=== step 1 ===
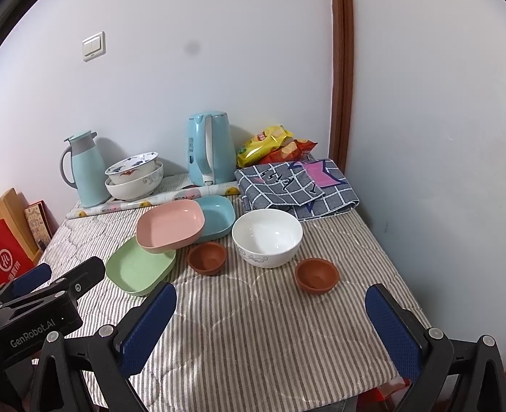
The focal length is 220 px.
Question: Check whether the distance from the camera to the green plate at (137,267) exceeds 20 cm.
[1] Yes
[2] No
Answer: [1]

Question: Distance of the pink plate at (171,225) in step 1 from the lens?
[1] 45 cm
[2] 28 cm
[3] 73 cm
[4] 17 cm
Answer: [1]

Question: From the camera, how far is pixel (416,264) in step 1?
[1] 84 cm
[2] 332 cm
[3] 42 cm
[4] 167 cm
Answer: [3]

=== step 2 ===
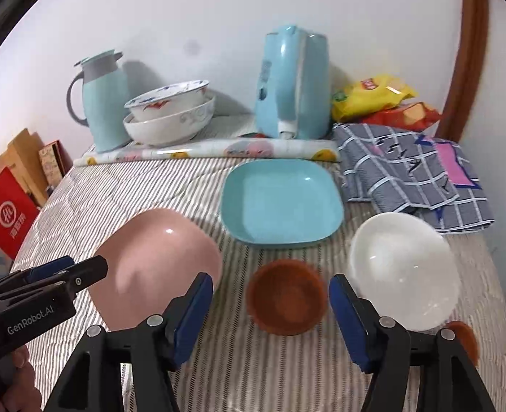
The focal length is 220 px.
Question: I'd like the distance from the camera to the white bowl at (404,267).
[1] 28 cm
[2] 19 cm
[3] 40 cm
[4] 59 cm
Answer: [2]

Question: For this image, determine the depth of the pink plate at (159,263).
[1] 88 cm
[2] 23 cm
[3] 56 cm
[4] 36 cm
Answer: [2]

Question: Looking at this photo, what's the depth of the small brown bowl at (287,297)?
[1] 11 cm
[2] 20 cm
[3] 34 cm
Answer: [2]

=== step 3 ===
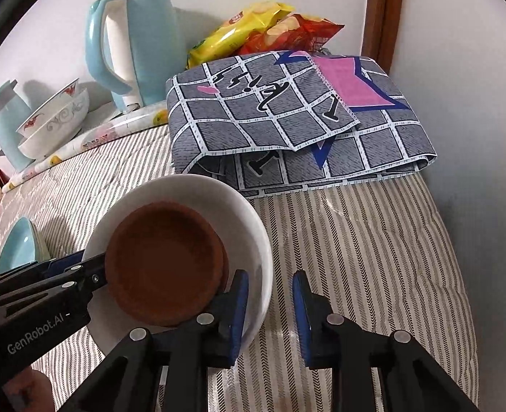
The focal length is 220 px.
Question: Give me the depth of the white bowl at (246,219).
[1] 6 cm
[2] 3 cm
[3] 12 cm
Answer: [3]

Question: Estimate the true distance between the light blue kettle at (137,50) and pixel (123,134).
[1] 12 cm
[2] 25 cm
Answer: [1]

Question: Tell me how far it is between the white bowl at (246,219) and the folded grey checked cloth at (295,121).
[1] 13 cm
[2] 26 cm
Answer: [1]

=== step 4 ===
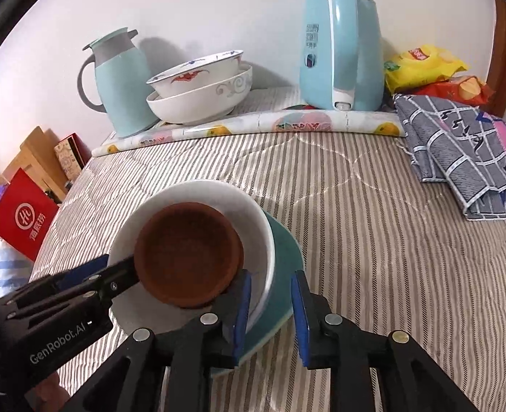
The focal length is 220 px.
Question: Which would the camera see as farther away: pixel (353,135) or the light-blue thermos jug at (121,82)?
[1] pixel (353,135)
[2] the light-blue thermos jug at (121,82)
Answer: [2]

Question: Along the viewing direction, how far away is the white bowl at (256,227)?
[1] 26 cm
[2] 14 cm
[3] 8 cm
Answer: [2]

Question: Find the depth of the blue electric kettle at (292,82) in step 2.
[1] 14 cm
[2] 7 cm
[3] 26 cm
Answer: [3]

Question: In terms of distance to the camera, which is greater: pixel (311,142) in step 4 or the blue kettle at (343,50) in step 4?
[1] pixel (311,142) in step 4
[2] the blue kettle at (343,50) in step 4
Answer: [1]

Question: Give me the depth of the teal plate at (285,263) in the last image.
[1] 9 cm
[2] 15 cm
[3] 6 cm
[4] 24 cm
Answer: [2]

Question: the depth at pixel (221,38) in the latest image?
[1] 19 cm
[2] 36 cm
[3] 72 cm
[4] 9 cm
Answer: [2]

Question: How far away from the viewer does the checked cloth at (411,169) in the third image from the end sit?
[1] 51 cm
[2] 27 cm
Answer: [2]

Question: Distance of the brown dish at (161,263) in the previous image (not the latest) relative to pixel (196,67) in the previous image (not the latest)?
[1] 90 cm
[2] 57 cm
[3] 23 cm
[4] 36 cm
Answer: [3]

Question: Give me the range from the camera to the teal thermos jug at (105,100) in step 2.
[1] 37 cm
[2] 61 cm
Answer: [1]

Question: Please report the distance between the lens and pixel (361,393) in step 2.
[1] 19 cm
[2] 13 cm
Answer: [2]

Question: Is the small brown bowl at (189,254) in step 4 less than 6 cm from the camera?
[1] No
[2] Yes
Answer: [1]

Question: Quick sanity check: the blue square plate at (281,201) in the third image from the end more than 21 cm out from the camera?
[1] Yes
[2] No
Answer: [1]

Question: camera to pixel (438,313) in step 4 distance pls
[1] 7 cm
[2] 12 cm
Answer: [2]

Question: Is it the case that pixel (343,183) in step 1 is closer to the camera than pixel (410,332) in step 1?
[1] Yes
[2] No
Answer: [2]

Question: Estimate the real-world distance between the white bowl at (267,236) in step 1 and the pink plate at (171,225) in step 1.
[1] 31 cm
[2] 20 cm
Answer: [2]

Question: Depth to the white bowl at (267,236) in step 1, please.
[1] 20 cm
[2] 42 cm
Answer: [2]

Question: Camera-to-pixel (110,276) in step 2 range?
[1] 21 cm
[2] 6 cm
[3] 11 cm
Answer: [1]

